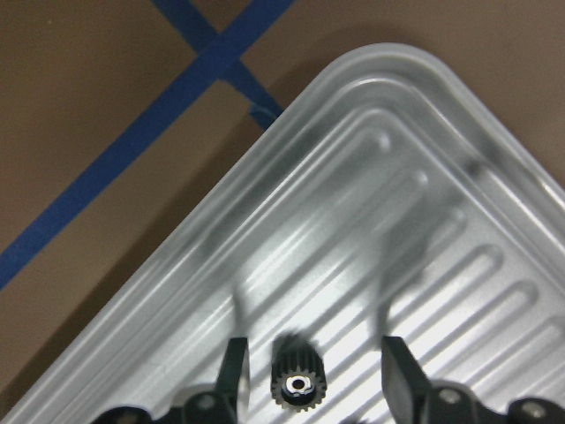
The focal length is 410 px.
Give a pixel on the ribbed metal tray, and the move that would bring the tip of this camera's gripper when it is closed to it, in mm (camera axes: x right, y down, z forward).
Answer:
(397, 202), offset (29, -62, -12)

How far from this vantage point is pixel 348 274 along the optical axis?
0.15 metres

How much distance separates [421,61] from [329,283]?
0.08 meters

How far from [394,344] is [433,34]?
0.11 metres

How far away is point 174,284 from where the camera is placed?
0.16 meters

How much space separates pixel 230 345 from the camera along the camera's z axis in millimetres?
143

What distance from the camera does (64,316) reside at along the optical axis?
168 mm

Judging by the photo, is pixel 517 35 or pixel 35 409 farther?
pixel 35 409

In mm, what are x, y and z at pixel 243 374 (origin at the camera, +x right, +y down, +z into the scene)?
(-14, 51, 127)

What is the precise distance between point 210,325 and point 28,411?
91mm

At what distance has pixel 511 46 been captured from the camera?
135mm

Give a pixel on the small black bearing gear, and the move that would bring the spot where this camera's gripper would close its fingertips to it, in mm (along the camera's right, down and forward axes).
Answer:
(294, 382), offset (-8, 8, 0)

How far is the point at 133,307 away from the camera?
16.2cm

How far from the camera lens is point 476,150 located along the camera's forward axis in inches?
5.56

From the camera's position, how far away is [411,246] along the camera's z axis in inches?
5.94

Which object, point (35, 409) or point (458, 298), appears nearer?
point (458, 298)

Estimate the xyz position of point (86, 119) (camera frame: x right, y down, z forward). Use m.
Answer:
(-0.073, -0.033, 0.148)

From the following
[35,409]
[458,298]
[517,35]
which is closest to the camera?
[517,35]

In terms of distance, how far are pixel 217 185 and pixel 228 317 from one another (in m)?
0.06
